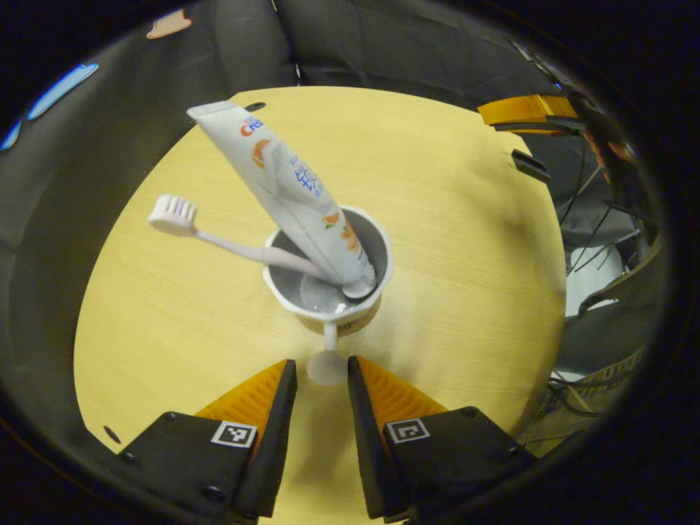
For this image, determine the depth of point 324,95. ~41.2cm
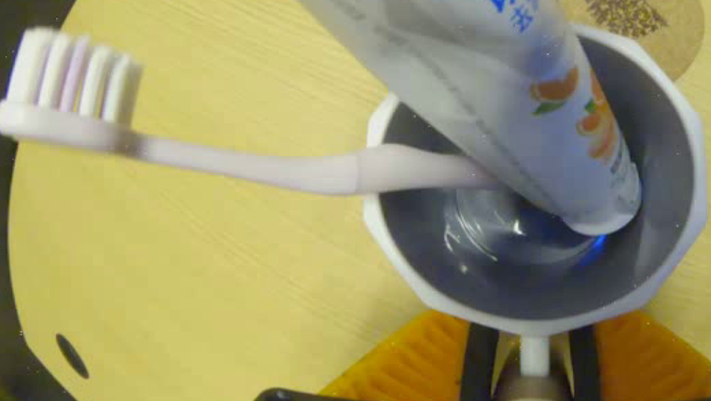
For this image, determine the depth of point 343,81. ~21.2cm
